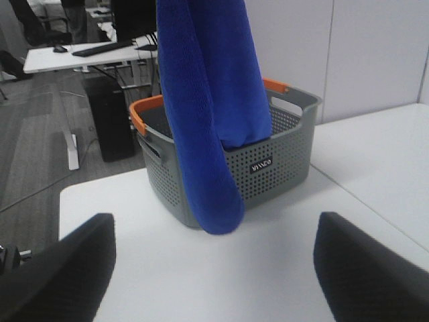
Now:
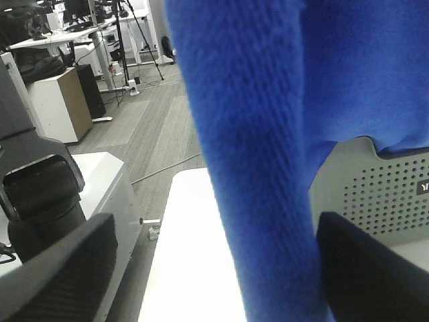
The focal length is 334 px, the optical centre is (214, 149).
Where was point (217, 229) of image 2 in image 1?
hidden
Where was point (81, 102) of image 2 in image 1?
out of view
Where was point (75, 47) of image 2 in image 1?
out of view
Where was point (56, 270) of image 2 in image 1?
on the gripper
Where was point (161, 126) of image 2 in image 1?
[12, 152]
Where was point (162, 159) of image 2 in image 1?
[21, 188]
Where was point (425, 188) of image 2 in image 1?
[254, 169]
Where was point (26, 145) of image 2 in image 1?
out of view
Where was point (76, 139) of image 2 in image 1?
out of view
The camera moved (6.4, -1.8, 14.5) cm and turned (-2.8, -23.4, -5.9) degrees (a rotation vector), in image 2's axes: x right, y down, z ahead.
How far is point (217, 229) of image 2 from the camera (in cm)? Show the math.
In image 1: hidden, so can't triangulate
Depth ≈ 54.3 cm
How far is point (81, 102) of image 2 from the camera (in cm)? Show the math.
In image 1: out of view, so can't triangulate
Depth ≈ 249.4 cm
